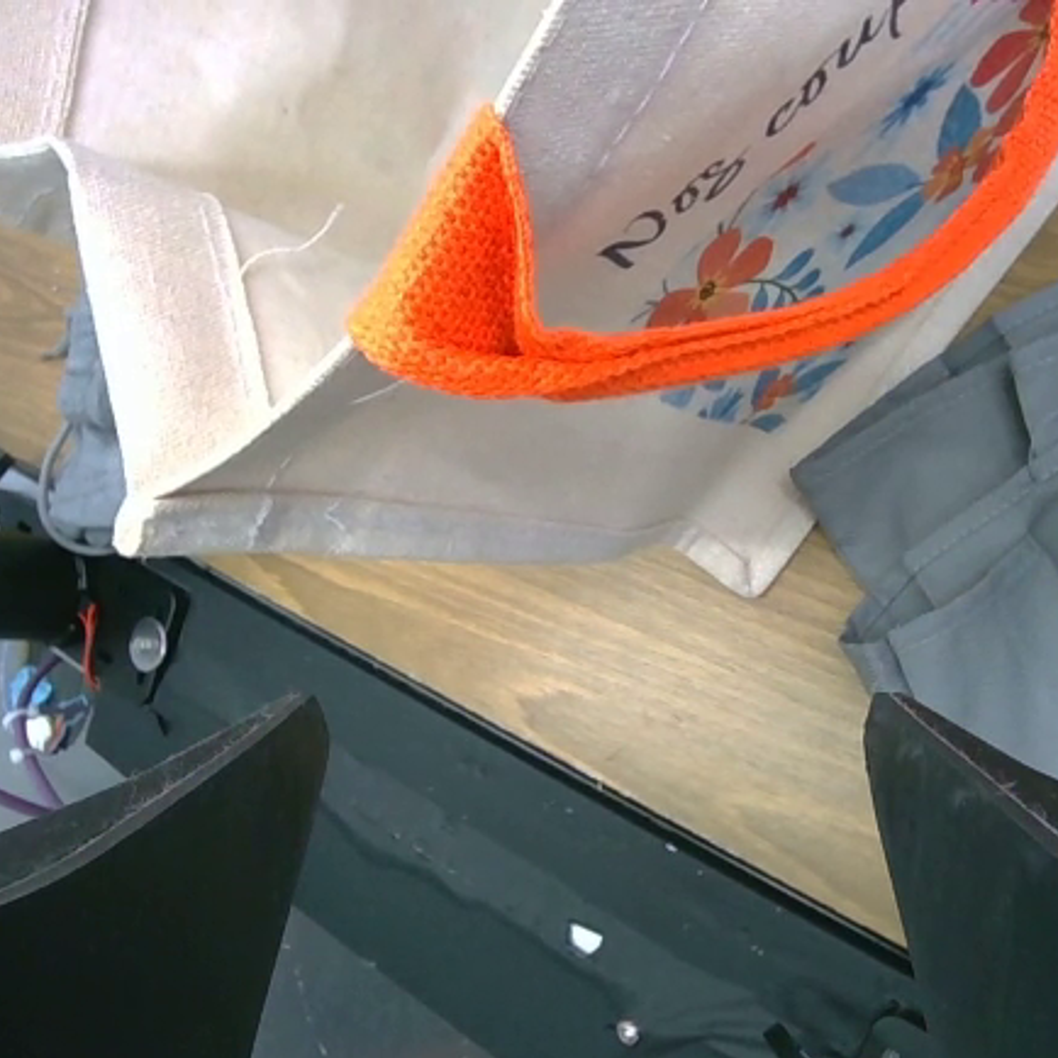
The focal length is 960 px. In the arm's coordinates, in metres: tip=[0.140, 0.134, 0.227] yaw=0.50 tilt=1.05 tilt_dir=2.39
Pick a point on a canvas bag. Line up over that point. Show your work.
Canvas bag: at (744, 184)
Spot straight below the gripper: (912, 693)
Gap right in the image ≈ 0.016 m, ignoring height (the point only appears left of the landing spot because of the viewpoint)
Gap up in the image ≈ 0.097 m
Image right, in the arm's axes = (cos(yaw), sin(yaw)) = (cos(0.50), sin(0.50)) = (0.878, 0.479)
Image up, in the arm's axes = (-sin(yaw), cos(yaw)) = (-0.479, 0.878)
Move = gap right * image right + gap up * image up = 0.016 * (0.878, 0.479) + 0.097 * (-0.479, 0.878) = (-0.032, 0.093) m
Target = tip + move = (0.140, 0.134) + (-0.032, 0.093) = (0.108, 0.227) m
Length of the move = sqrt((-0.032)^2 + 0.093^2) = 0.098 m
Lined up before moving (within 0.02 m)? 0.098 >= 0.02, so no
